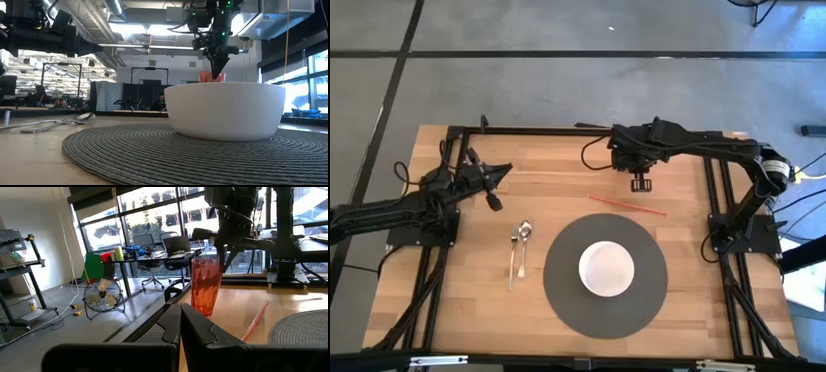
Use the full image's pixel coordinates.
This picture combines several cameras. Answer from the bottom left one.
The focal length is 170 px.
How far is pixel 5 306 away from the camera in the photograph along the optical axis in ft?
9.058

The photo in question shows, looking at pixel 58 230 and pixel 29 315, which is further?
pixel 58 230

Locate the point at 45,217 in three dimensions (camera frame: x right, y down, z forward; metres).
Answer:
(-3.141, -1.646, 4.289)

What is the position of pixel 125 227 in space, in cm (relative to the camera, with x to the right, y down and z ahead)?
(-100.5, -137.6, 420.0)

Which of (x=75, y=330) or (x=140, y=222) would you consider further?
(x=140, y=222)

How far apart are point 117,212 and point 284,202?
13.736 feet

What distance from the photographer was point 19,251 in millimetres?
2883

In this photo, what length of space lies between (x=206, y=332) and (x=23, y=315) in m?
4.116

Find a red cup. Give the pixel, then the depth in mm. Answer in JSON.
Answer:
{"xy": [206, 285], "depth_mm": 432}

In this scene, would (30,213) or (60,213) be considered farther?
(60,213)

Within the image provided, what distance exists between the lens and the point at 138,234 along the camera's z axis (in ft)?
13.377

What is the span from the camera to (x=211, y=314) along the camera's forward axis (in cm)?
50.4

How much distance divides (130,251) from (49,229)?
2.973 metres

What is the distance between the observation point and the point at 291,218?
54.7cm

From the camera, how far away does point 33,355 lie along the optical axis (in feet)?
6.664

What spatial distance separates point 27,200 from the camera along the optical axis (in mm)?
3965

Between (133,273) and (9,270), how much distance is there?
2.466 meters

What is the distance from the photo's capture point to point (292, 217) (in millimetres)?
549
